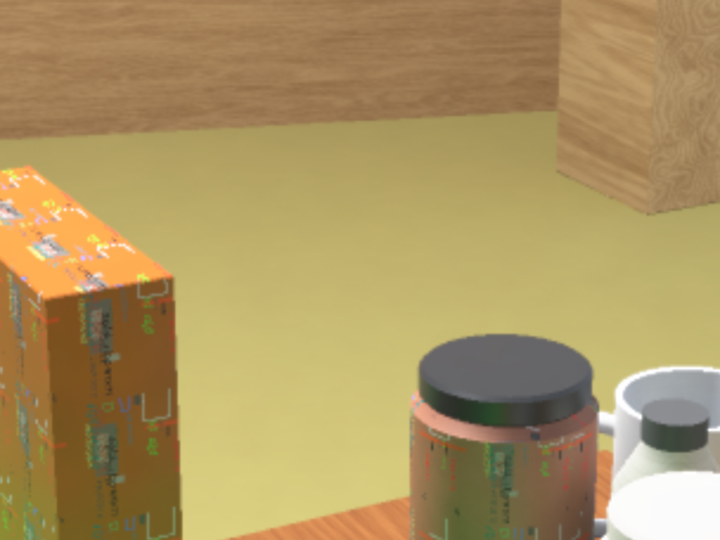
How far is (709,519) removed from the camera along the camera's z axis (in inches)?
31.86

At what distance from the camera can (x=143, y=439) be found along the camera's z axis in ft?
2.932

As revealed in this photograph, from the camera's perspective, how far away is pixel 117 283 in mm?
869

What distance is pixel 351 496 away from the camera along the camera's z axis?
113.23 inches

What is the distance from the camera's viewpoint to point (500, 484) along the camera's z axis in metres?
0.979

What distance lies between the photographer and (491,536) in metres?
0.988

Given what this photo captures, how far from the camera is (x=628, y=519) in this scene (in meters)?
0.809
